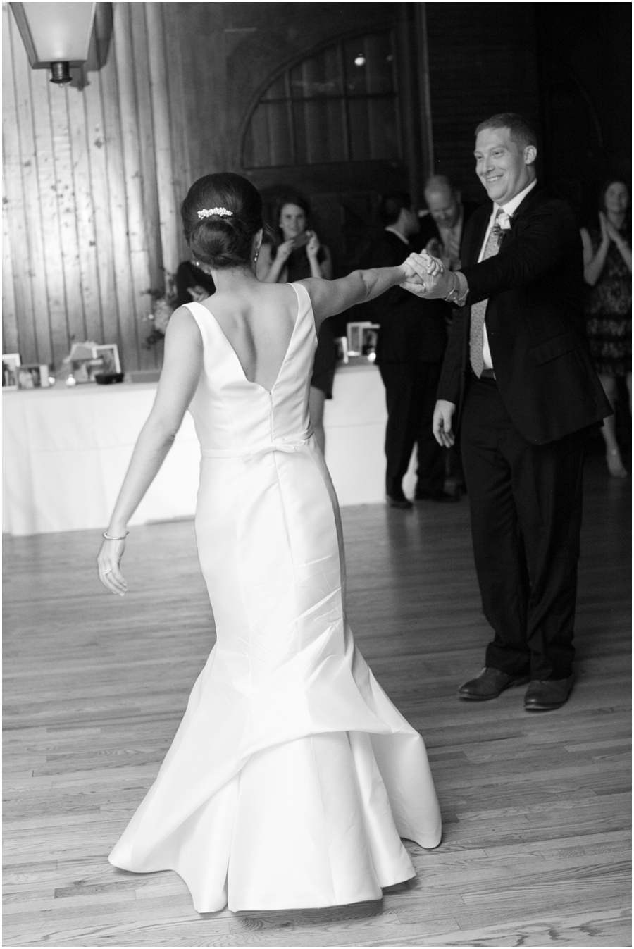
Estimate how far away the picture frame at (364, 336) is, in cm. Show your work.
Edge pixels: (365, 321), (365, 356)
Real size ≈ 24.4 cm
Size in pixels = 356 - 321 = 35 px
Focal length ≈ 1050 px
Depth = focal length * real size / size in pixels = 1050 * 24.4 / 35 = 732.0 cm
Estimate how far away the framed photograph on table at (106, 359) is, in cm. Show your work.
Edge pixels: (105, 344), (110, 374)
Real size ≈ 20.5 cm
Size in pixels = sqrt((110 - 105)^2 + (374 - 344)^2) = 30 px
Depth = focal length * real size / size in pixels = 1050 * 20.5 / 30 = 717.5 cm
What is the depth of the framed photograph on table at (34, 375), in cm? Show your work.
Edge pixels: (17, 377), (50, 377)
Real size ≈ 21.2 cm
Size in pixels = 50 - 17 = 33 px
Depth = focal length * real size / size in pixels = 1050 * 21.2 / 33 = 674.5 cm
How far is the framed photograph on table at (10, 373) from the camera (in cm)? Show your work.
Edge pixels: (11, 353), (11, 389)
Real size ≈ 23.8 cm
Size in pixels = 389 - 353 = 36 px
Depth = focal length * real size / size in pixels = 1050 * 23.8 / 36 = 694.2 cm
